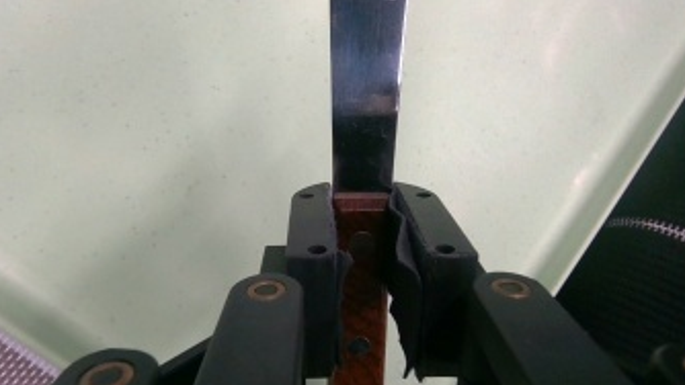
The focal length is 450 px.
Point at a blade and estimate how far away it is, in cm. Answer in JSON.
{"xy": [368, 19], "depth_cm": 8.0}
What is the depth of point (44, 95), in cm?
12.2
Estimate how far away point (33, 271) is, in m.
0.12
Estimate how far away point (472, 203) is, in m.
0.18
